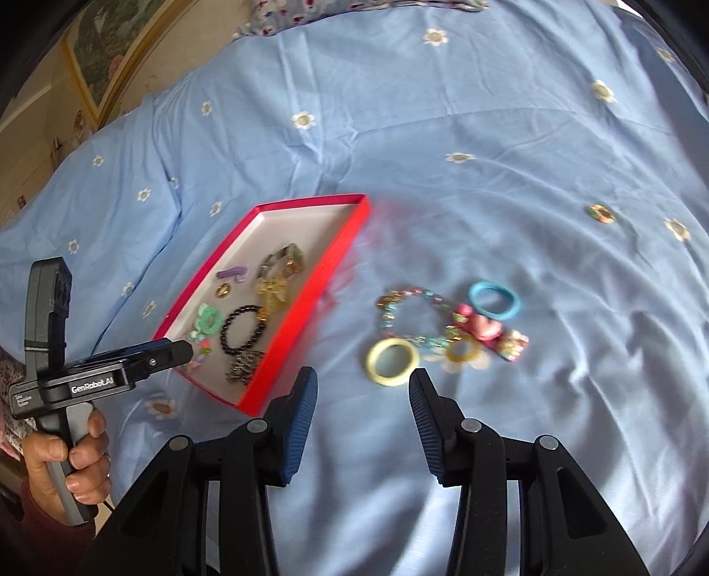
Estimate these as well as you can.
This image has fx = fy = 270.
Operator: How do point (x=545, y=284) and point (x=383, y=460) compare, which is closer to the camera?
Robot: Point (x=383, y=460), it seems.
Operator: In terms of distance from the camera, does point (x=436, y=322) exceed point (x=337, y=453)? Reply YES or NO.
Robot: YES
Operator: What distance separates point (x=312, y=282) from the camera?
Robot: The camera is 10.0 in from point (x=312, y=282).
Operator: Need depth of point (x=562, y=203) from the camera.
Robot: That's 8.7 in.
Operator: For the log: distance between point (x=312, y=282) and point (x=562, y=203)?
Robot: ~11.1 in
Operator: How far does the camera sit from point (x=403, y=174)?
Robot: Its depth is about 14.2 in.
